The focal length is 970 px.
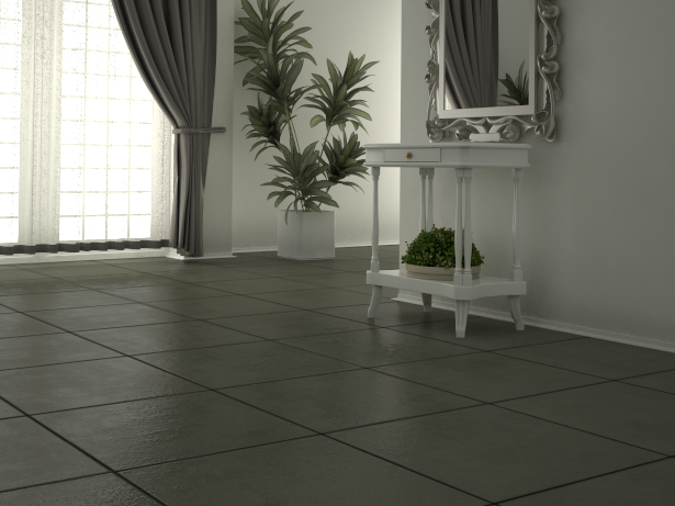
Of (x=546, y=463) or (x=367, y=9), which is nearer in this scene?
(x=546, y=463)

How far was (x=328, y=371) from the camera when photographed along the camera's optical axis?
3378 mm

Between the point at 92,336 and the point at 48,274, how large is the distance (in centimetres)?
221

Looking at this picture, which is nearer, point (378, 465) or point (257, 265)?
point (378, 465)

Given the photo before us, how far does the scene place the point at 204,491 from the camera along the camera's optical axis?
2.15 metres

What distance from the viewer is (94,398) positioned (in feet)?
9.61

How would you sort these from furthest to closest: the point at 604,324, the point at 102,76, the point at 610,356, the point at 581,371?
the point at 102,76, the point at 604,324, the point at 610,356, the point at 581,371

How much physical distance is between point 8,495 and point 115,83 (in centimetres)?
490

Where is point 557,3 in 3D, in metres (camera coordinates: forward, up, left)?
(4.21, 1.09, -0.96)

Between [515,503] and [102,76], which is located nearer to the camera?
[515,503]

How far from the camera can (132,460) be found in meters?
2.35

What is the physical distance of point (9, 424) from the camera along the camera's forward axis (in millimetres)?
2634

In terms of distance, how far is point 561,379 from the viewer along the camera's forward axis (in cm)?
333

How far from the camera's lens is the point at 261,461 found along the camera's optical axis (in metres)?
2.37

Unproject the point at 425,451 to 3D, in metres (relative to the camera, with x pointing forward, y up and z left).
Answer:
(2.48, -0.49, -0.22)

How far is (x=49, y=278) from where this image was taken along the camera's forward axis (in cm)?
583

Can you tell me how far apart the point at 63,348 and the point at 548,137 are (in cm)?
221

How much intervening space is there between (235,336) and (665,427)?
182 cm

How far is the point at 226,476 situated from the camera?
88.5 inches

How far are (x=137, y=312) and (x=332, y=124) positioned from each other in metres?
3.22

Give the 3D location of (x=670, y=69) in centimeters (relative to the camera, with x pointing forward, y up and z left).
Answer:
(379, 72, -130)

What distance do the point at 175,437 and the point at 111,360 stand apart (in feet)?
3.33

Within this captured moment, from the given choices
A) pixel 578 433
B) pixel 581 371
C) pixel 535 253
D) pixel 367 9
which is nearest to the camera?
pixel 578 433
